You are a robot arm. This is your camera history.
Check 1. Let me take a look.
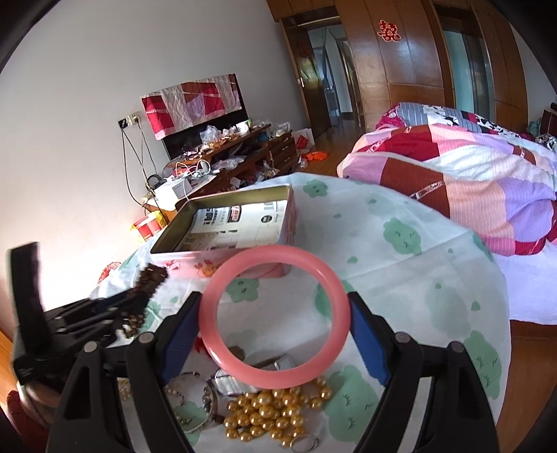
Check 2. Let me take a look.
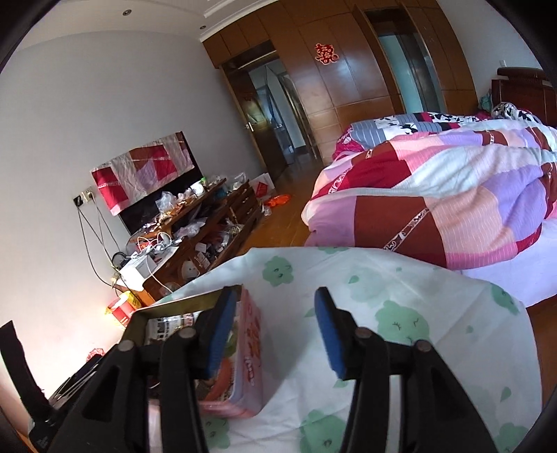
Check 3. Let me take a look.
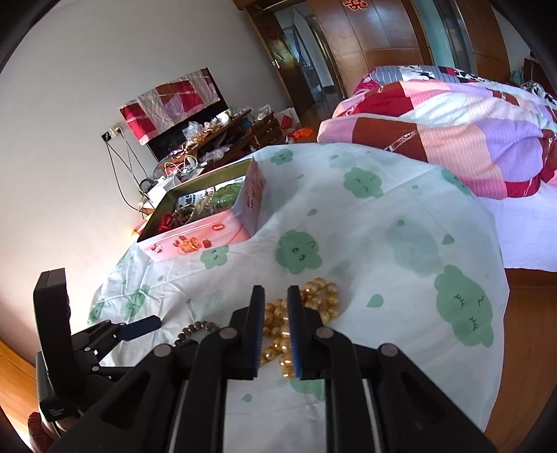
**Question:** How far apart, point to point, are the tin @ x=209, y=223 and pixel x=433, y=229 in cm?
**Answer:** 24.2

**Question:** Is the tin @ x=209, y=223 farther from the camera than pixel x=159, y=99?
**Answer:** No

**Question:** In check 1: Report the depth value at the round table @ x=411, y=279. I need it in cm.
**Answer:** 18.3

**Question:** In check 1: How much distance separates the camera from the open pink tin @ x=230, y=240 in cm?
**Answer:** 32.7

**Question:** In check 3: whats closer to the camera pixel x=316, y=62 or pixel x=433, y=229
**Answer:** pixel x=433, y=229

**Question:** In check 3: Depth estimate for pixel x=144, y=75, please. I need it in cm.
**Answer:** 114.8

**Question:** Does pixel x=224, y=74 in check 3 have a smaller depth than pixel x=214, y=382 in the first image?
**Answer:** No

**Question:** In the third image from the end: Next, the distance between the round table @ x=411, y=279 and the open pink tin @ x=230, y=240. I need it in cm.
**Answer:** 25.6

